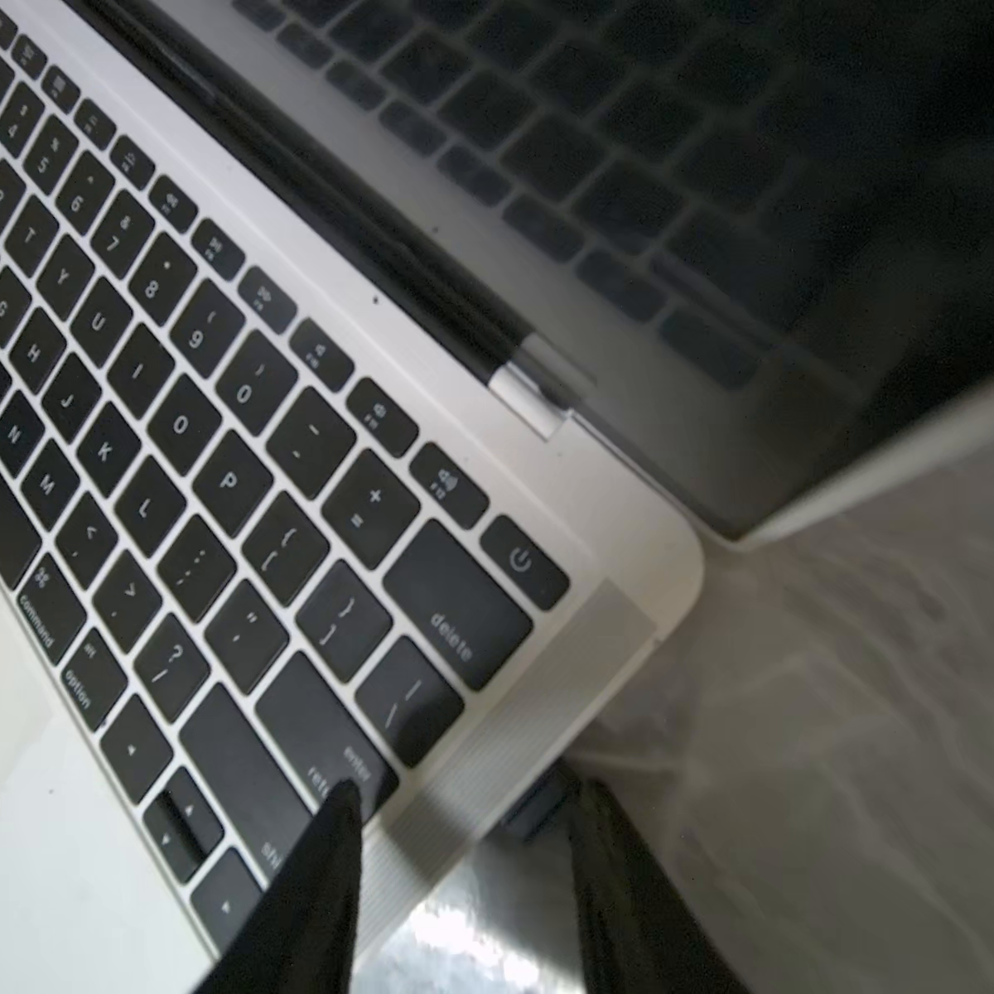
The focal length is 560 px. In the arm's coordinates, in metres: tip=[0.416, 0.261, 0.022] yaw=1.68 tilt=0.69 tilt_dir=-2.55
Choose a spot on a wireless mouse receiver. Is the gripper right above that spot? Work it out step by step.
Wireless mouse receiver: at (538, 804)
Where the gripper would land: (464, 813)
Gap right in the image ≈ 0.012 m
Gap up in the image ≈ 0.003 m
Image right, in the arm's axes = (cos(yaw), sin(yaw)) = (cos(1.68), sin(1.68)) = (-0.109, 0.994)
Image up, in the arm's axes = (-sin(yaw), cos(yaw)) = (-0.994, -0.109)
Move = gap right × image right + gap up × image up = 0.012 × (-0.109, 0.994) + 0.003 × (-0.994, -0.109) = (-0.004, 0.012) m
Target = tip + move = (0.416, 0.261) + (-0.004, 0.012) = (0.412, 0.273) m
Length of the move = √((-0.004)² + 0.012²) = 0.013 m
Lined up (within 0.02 m)? 0.013 < 0.02, so yes
